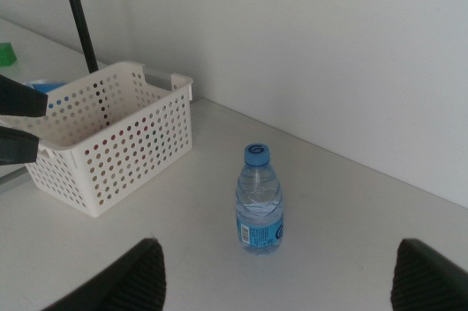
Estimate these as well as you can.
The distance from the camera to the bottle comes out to 0.49 m.
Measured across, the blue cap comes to 0.03 m.
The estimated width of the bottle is 0.06 m.
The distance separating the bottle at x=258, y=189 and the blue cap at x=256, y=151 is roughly 0.05 m.
